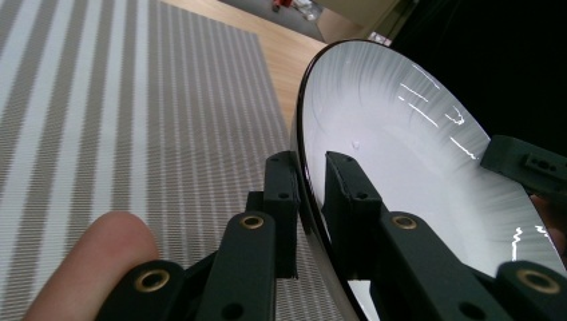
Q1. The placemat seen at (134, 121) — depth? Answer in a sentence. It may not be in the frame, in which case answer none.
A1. The range from the camera to the placemat seen at (134, 121) is 24.1 centimeters.

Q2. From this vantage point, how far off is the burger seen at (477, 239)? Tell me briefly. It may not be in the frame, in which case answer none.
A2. none

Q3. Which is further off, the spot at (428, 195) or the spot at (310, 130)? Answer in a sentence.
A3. Comparing the spot at (310, 130) and the spot at (428, 195), the more distant object is the spot at (428, 195).

